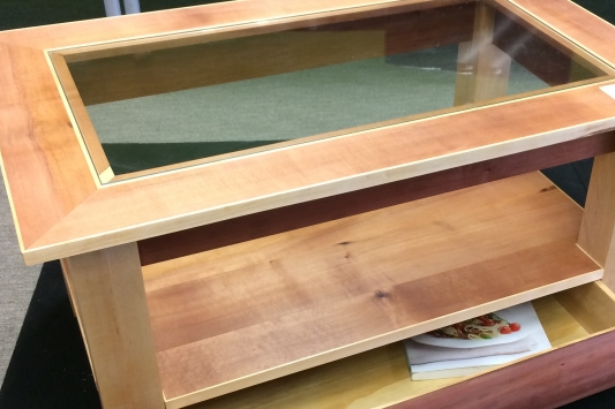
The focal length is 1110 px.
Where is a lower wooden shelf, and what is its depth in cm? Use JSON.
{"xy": [358, 283], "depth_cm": 155.2}
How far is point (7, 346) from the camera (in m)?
1.710
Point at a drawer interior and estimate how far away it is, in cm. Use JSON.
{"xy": [357, 386], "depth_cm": 153.8}
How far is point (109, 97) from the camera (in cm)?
145.0
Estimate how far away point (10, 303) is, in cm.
180.3
